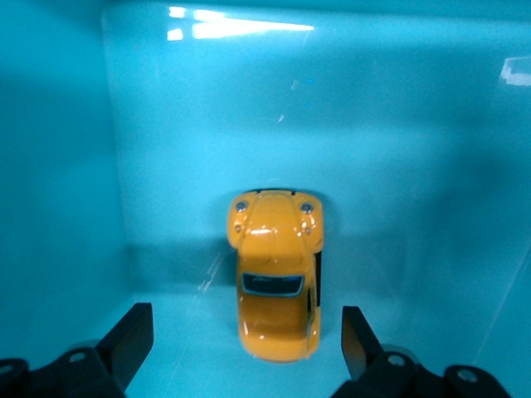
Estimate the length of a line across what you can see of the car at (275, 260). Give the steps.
Real size: about 9.1 cm
Opposite edges: (275, 189), (275, 361)
Apparent size = 361 - 189 = 172 px
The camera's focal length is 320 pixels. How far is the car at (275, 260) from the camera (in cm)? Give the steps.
Distance = focal length * real size / apparent size = 320 * 9.1 / 172 = 16.9 cm
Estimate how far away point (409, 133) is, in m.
0.151
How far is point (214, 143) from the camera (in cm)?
16.5
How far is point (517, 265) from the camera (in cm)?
16.8
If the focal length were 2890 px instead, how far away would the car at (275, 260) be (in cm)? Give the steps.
Distance = focal length * real size / apparent size = 2890 * 9.1 / 172 = 152.9 cm
